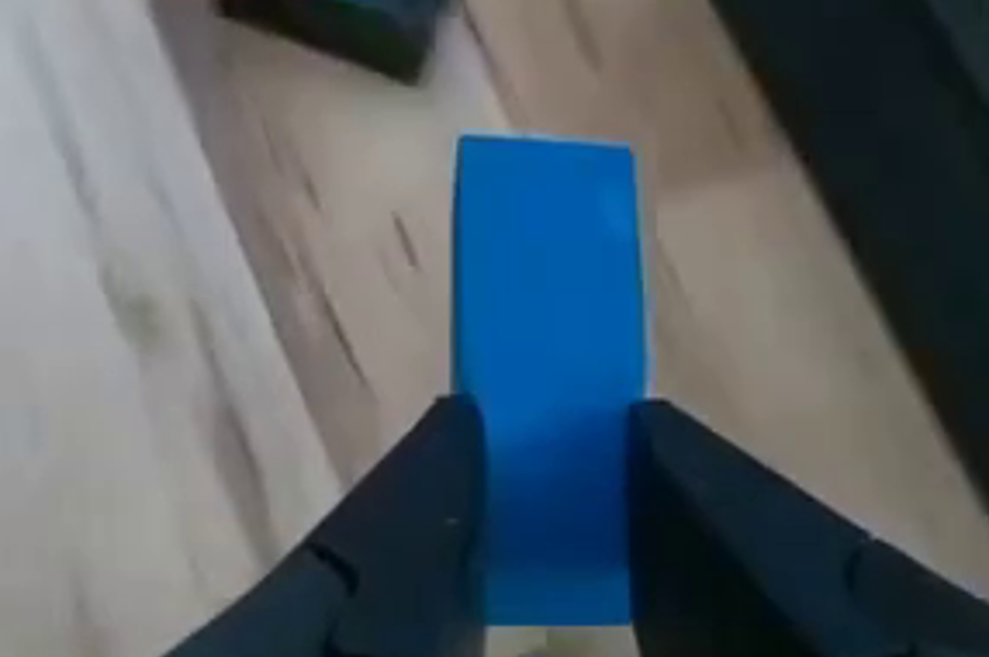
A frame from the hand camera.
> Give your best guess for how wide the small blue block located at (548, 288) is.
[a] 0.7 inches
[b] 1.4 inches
[a]
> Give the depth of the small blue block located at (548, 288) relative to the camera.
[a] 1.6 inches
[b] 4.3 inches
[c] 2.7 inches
[b]
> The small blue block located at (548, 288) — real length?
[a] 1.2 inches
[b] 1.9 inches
[b]
